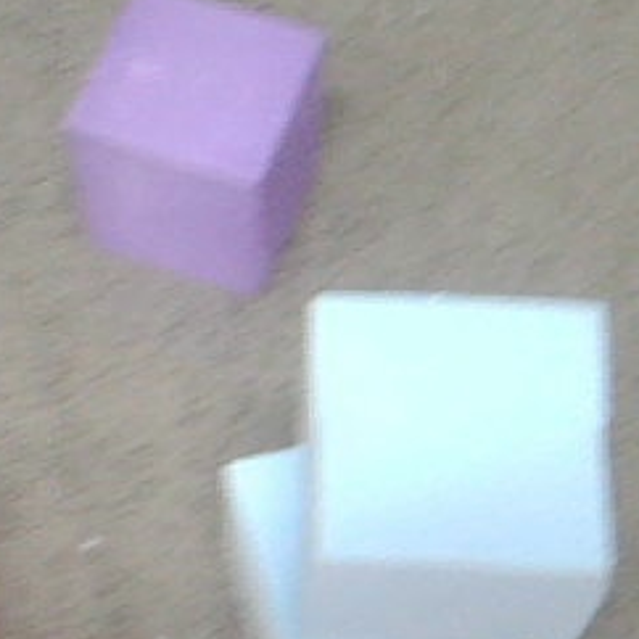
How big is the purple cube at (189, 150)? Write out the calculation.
Physical span ≈ 8.0 cm
Endpoints: (153, 264), (235, 8)
Apparent span = √((235 − 153)² + (264 − 8)²) = 269 px
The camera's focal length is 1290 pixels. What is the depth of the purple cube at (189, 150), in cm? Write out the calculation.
Depth = focal length × physical span ÷ apparent span = 1290 × 8.0 ÷ 269 = 38.4 cm
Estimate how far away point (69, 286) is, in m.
0.414
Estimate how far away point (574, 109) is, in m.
0.443
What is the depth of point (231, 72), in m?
0.374
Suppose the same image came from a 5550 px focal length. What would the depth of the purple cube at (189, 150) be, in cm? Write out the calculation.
Depth = focal length × physical span ÷ apparent span = 5550 × 8.0 ÷ 269 = 165.1 cm
